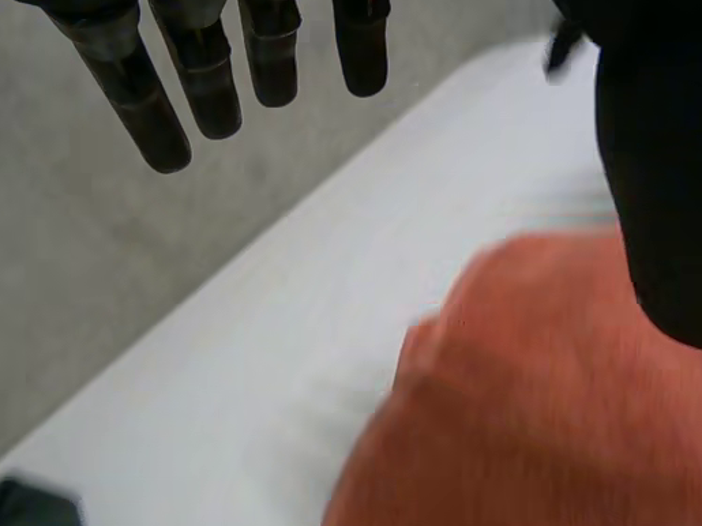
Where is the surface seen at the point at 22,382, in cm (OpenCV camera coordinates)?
(-36.3, 13.2, 60.0)

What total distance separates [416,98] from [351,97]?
127 mm

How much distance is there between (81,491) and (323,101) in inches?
22.48

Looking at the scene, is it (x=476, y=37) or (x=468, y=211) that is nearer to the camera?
(x=468, y=211)

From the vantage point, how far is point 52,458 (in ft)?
1.685

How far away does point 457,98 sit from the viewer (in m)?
0.759

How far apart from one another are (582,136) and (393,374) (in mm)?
275

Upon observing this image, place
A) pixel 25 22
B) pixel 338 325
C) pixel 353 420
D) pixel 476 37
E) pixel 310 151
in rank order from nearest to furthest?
pixel 353 420 < pixel 338 325 < pixel 25 22 < pixel 310 151 < pixel 476 37

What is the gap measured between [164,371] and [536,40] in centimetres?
68.4

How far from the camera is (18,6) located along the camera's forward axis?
576mm

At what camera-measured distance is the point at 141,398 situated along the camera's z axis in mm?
514

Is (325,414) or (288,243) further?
(288,243)

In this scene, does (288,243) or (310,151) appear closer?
(288,243)

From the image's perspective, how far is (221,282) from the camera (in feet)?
2.185

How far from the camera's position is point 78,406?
1.947ft

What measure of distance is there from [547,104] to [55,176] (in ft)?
1.759

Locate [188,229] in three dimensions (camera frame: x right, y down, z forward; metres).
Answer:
(-0.204, -0.042, 0.687)

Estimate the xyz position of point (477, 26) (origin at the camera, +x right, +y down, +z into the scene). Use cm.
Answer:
(22.1, -41.0, 93.4)

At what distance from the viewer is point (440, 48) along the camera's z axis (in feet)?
2.928

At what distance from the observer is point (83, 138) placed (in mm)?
616

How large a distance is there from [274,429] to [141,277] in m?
0.378

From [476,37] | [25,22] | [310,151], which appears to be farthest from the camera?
[476,37]

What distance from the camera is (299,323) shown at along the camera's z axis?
18.03 inches
